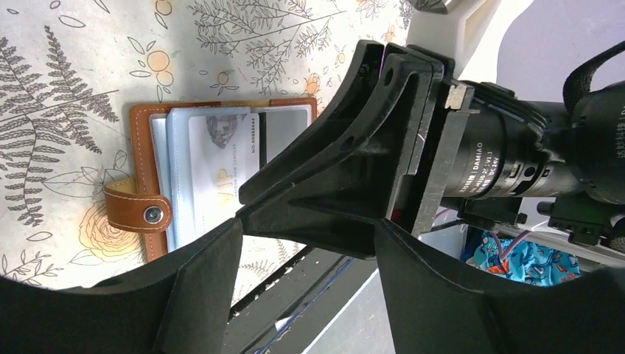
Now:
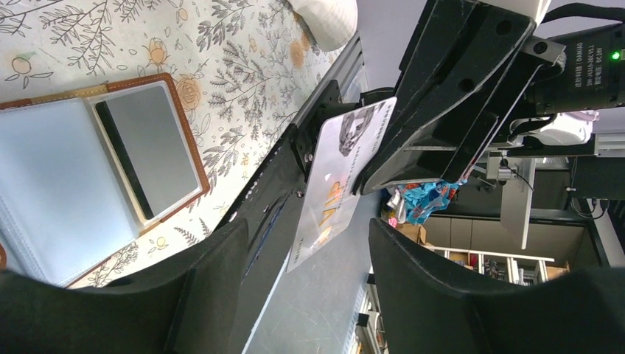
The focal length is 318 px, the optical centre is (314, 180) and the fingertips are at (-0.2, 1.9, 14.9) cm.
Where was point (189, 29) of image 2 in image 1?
[342, 70]
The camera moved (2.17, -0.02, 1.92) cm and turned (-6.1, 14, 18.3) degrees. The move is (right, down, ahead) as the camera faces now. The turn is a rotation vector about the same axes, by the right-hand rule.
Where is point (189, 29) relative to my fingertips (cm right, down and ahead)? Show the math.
In image 1: (342, 70)
Lens distortion: small, but the parallax is too slight for a reliable depth
Estimated depth ≈ 26.9 cm
Right of the camera ≈ -10.7 cm
Down from the camera ≈ -12.9 cm
From the fingertips = (right, down, depth) − fingertips = (-10.7, -12.9, 26.9) − (-0.2, 1.9, 14.9) = (-10.5, -14.8, 12.0) cm
Is that point where the fingertips would close? no
